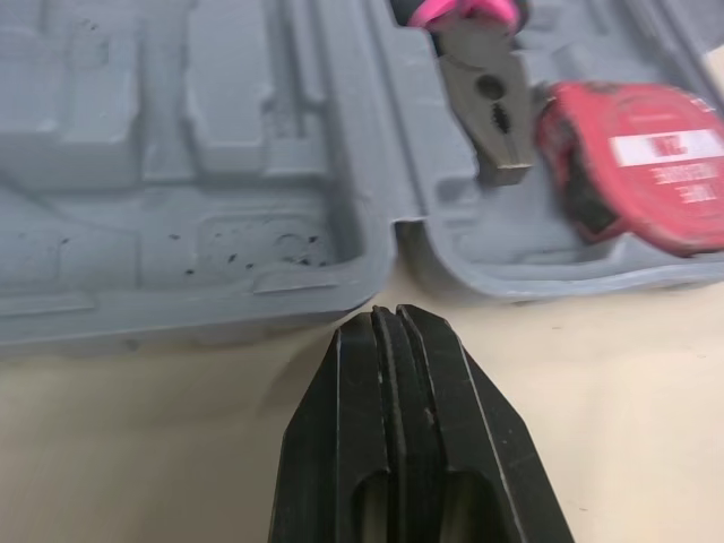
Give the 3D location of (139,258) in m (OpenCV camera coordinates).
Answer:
(-0.047, -0.003, 0.094)

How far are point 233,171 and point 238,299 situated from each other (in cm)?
3.2

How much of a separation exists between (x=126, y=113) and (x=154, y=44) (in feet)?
0.07

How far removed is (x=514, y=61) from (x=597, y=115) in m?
0.03

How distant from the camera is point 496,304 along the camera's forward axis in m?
0.11

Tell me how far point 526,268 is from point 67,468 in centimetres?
10.1

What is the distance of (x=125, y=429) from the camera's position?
0.275 feet

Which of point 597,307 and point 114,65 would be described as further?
point 597,307

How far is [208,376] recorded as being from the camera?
0.09 metres

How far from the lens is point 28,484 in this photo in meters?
0.08

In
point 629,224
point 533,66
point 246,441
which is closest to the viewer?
point 246,441

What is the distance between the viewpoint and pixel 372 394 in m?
0.07

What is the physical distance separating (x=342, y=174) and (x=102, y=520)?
82mm

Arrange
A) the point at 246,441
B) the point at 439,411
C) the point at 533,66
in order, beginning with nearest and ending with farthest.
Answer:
1. the point at 439,411
2. the point at 246,441
3. the point at 533,66

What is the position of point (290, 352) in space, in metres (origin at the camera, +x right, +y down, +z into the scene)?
(-0.015, 0.017, 0.095)

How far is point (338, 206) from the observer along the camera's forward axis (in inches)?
3.94

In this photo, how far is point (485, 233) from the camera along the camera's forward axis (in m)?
0.12

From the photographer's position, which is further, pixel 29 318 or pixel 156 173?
pixel 156 173

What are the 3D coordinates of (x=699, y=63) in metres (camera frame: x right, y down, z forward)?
(0.117, -0.072, 0.150)

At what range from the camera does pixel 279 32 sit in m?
0.12

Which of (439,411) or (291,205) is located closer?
(439,411)

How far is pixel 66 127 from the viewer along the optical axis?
9.3 centimetres

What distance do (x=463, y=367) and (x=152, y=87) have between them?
0.09 metres
